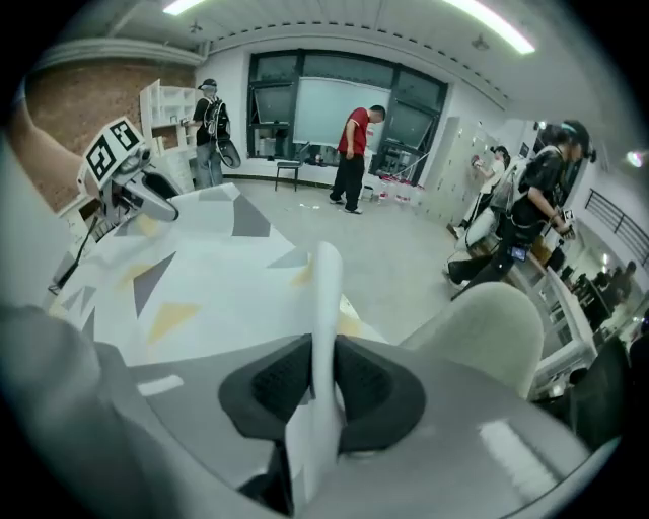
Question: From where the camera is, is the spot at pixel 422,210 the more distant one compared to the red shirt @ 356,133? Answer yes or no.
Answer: Yes

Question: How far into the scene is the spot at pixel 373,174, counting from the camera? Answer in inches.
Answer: 106.1 inches

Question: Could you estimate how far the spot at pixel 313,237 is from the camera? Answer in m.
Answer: 1.566 meters

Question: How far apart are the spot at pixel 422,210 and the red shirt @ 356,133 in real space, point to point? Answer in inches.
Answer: 69.7 inches

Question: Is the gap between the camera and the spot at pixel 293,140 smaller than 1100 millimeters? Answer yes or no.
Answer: No

